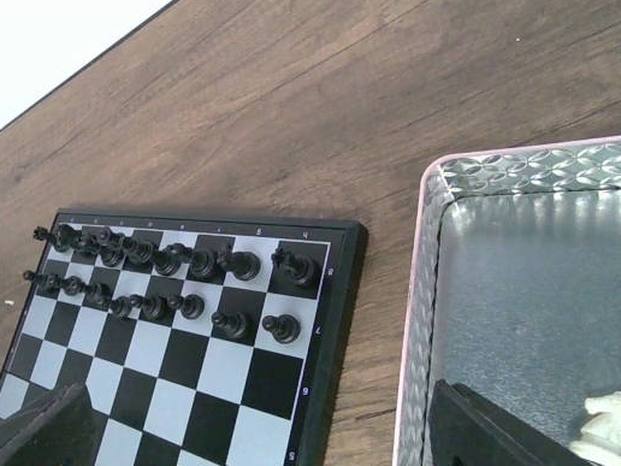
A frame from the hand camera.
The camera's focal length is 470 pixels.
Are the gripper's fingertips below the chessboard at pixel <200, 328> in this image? Yes
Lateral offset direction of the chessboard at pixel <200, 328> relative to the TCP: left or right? Left
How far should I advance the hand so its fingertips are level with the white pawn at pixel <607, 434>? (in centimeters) 5.8 centimeters
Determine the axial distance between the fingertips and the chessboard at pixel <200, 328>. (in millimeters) 165 millimeters
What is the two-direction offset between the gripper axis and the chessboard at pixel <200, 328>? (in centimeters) Left 3.6 centimeters; down 9.5 centimeters
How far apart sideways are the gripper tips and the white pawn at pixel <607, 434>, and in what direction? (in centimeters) Right 13.0 centimeters
